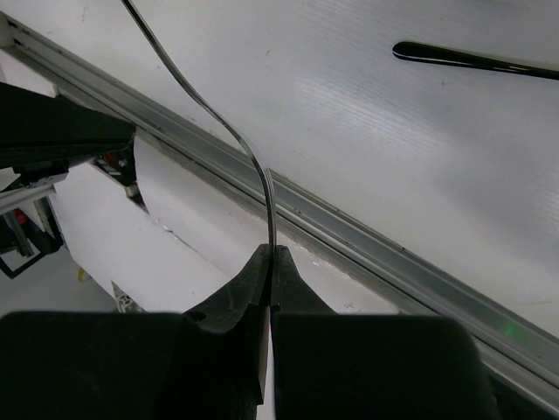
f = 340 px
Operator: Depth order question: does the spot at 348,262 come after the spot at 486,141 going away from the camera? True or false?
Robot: True
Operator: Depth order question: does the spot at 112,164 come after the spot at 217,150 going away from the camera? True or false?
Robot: True
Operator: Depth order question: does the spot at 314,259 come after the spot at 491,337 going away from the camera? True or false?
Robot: True
